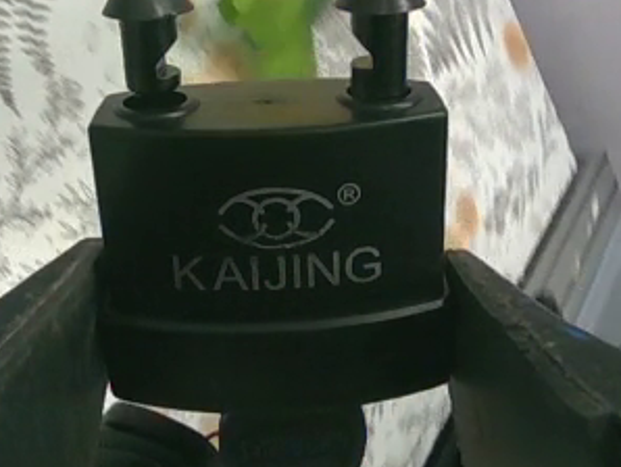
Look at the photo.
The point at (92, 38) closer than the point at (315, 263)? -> No.
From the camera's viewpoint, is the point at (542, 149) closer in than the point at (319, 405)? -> No.
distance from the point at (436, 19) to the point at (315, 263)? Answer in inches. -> 18.2 inches.
